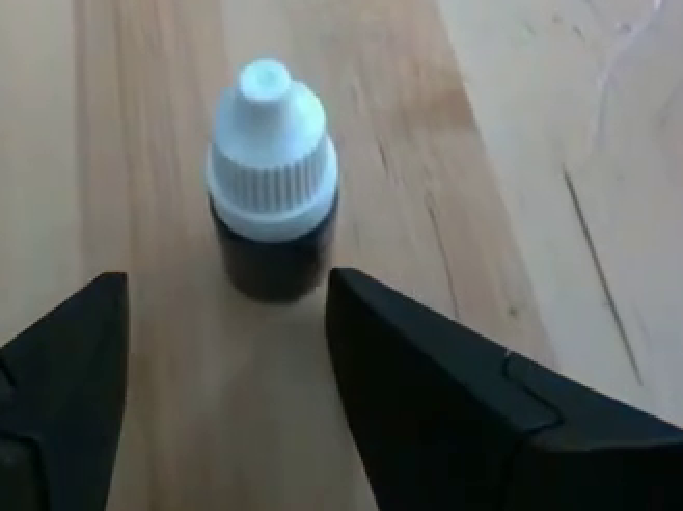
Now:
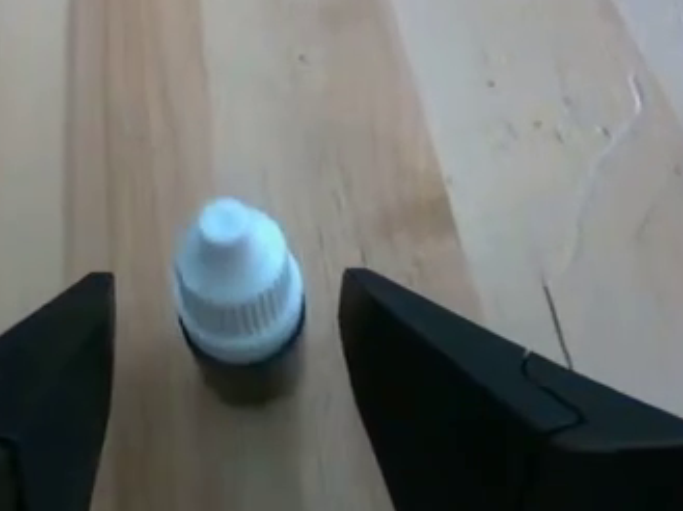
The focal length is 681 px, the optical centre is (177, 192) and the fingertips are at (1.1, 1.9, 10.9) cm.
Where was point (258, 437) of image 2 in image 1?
[286, 330]
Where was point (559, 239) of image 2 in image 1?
[579, 130]
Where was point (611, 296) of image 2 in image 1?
[633, 183]
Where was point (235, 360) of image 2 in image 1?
[267, 237]
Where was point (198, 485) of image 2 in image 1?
[227, 377]
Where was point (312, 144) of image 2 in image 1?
[326, 44]
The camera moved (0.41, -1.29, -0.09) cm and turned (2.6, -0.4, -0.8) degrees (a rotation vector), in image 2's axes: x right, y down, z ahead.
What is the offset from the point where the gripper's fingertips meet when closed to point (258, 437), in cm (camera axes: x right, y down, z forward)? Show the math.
Same point in image 1: (286, 330)
Lens distortion: small
Without the rotation = (286, 330) rotated by (-2.6, 0.4, 0.8) degrees = (290, 364)
Shift in y = 364 - 437 = -73 px
Pixels from centre = 364 - 192 = 172 px
Depth = (focal length · move down - pixels from centre · move ahead) / shift = (681 · (-1.29) - 172 · (-0.09)) / (-73) = (-878.49 - (-15.48)) / (-73) = -863.01 / (-73) = 11.8 cm
Right of the camera = (x - centre x) · depth / focal length = (258 - 177) · 11.8 / 681 = 1.4 cm
Down from the camera = (y - centre y) · depth / focal length = (437 - 192) · 11.8 / 681 = 4.2 cm
From the fingertips = (right, down, depth) - fingertips = (1.4, 4.2, 11.8) - (1.1, 1.9, 10.9) = (0.3, 2.3, 0.9) cm
Between the fingers? no
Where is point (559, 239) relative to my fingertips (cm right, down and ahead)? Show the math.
Same point in image 1: (579, 130)
Lens distortion: small
Without the rotation = (579, 130) rotated by (-2.6, 0.4, 0.8) degrees = (585, 167)
Shift in y = 167 - 239 = -72 px
Pixels from centre = 167 - 192 = -25 px
Depth = (focal length · move down - pixels from centre · move ahead) / shift = (681 · (-1.29) - (-25) · (-0.09)) / (-72) = (-878.49 - 2.25) / (-72) = -880.74 / (-72) = 12.2 cm
Right of the camera = (x - centre x) · depth / focal length = (559 - 177) · 12.2 / 681 = 6.8 cm
Down from the camera = (y - centre y) · depth / focal length = (239 - 192) · 12.2 / 681 = 0.8 cm
From the fingertips = (right, down, depth) - fingertips = (6.8, 0.8, 12.2) - (1.1, 1.9, 10.9) = (5.7, -1.1, 1.3) cm
Between the fingers? no
